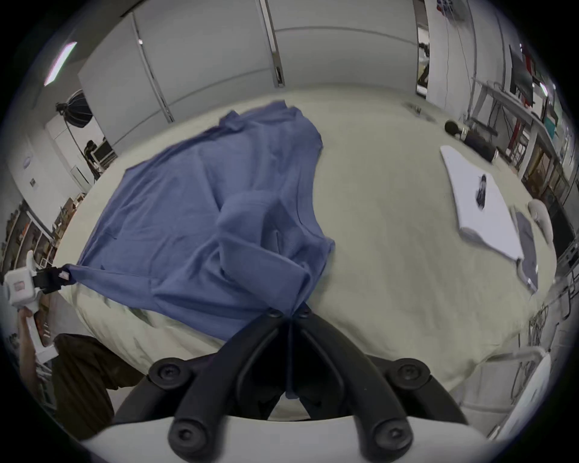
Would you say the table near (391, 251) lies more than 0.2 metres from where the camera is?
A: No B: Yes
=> A
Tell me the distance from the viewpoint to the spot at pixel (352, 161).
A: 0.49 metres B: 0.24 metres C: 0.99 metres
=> B
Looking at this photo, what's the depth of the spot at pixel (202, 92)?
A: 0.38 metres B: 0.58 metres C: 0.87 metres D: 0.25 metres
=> C
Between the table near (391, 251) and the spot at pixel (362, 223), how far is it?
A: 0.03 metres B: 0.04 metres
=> B
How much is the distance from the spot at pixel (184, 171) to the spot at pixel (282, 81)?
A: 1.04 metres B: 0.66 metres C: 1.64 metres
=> A
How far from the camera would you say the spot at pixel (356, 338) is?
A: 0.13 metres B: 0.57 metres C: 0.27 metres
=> A
